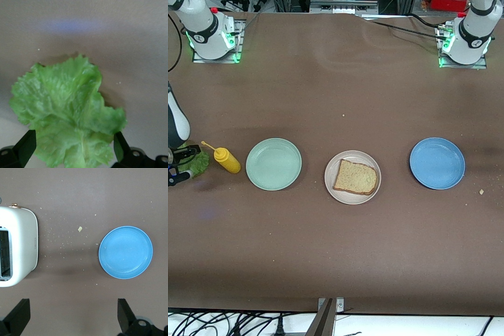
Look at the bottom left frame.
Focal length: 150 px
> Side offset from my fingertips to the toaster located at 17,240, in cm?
16.4 cm left
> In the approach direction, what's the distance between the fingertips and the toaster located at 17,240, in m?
approximately 0.232 m
